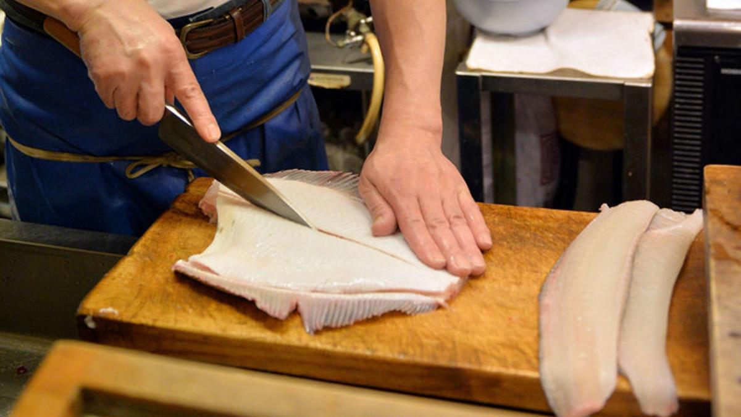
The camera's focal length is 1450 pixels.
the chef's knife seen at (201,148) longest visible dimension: 1.1ft
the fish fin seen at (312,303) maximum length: 0.9ft
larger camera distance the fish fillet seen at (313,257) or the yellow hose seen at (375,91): The yellow hose
